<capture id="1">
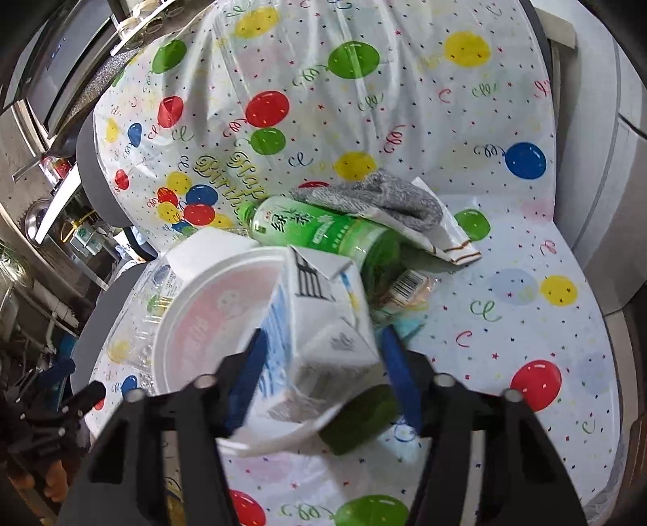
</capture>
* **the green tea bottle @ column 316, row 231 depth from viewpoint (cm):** 21
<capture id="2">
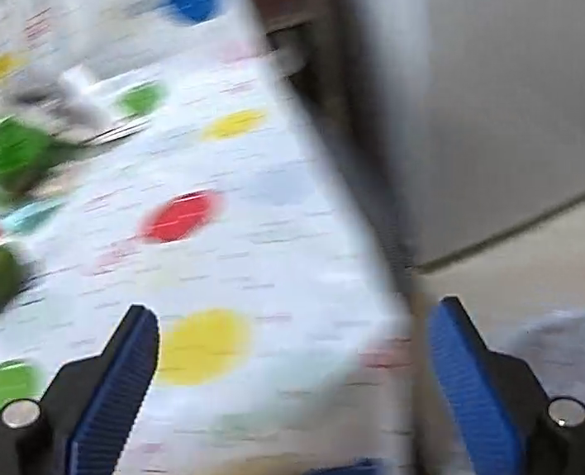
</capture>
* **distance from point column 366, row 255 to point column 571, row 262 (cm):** 67
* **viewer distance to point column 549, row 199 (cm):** 79
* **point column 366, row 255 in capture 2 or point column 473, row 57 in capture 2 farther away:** point column 473, row 57 in capture 2
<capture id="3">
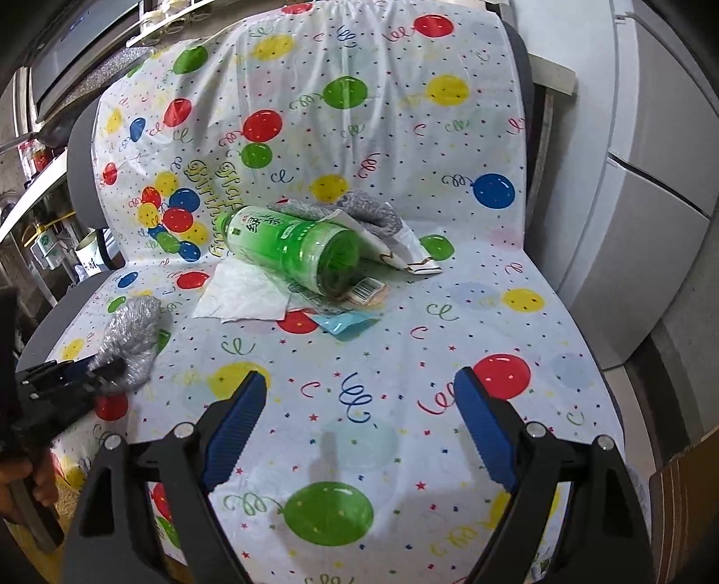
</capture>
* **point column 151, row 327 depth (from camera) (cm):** 22
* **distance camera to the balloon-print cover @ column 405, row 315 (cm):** 25
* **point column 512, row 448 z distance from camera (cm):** 6
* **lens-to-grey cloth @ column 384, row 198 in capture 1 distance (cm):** 19
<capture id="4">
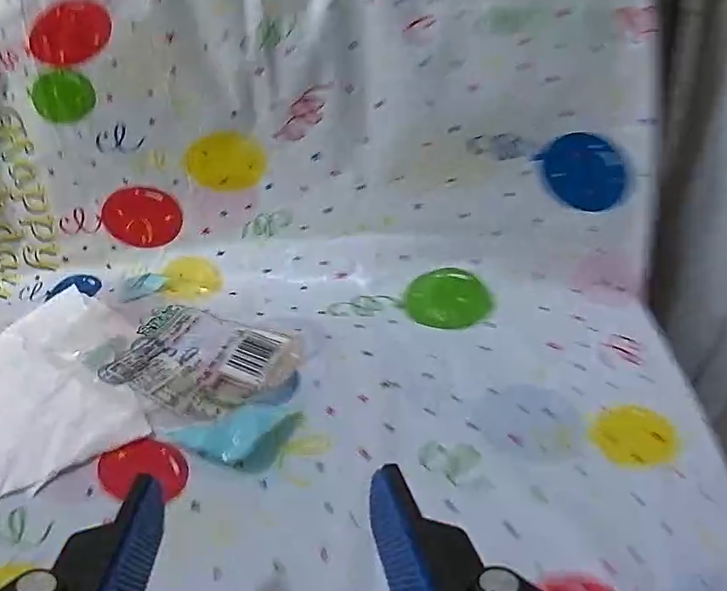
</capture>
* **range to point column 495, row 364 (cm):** 26
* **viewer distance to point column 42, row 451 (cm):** 19
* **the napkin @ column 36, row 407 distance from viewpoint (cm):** 21
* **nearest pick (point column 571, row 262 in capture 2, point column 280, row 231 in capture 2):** point column 280, row 231 in capture 2
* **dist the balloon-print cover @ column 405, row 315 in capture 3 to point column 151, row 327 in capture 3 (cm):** 25
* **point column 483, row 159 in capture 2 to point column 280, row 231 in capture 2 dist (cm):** 48
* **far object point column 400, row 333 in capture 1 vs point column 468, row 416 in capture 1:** point column 400, row 333 in capture 1
